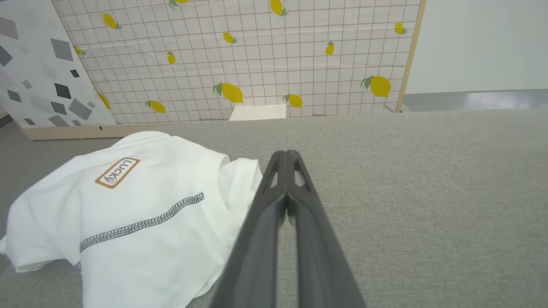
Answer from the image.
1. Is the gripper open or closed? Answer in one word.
Closed
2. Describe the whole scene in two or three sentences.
A dark gripper reaches over a grey surface, with a crumpled piece of fabric lying to its left. Behind the surface stands a panel with a grid and lemon pattern, and another panel with scattered grey squares is at the far left.
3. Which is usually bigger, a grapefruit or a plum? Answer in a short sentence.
A grapefruit is usually bigger than a plum.
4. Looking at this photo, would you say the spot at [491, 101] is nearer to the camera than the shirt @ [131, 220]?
Nope
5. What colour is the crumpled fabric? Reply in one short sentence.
The crumpled fabric is white.
